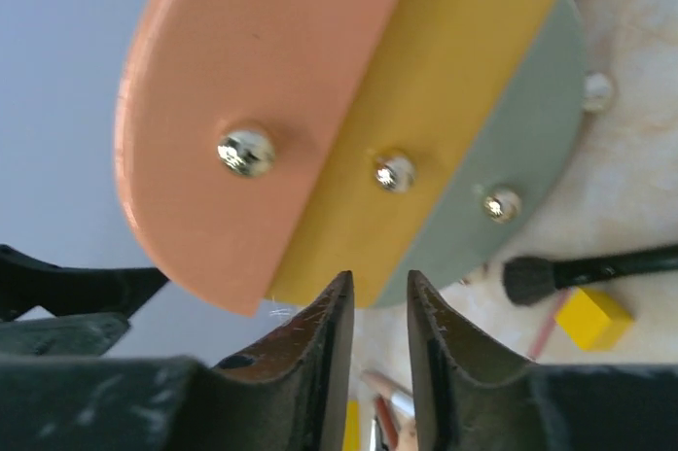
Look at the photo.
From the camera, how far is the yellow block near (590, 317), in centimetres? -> 22.8 centimetres
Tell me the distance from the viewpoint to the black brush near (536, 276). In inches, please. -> 10.8 inches
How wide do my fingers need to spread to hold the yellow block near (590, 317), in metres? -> 0.034 metres
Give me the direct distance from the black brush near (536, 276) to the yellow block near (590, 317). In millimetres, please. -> 51 millimetres
